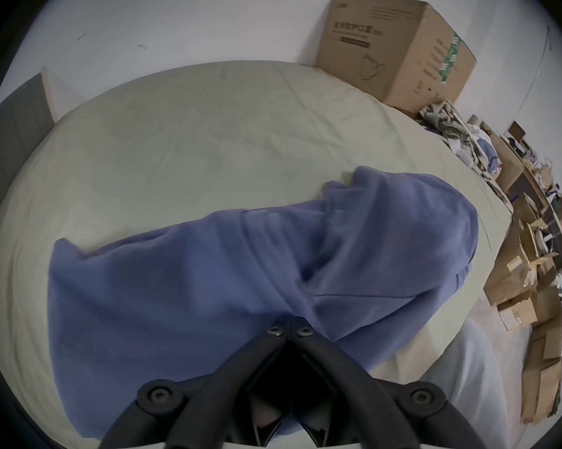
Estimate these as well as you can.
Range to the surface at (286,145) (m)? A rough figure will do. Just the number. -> 0.25
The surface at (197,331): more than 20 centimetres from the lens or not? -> no
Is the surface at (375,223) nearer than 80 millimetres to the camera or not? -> no
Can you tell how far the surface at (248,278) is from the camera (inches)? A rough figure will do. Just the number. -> 5
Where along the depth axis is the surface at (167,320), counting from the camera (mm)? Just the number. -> 106
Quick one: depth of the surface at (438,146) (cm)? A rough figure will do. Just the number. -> 42
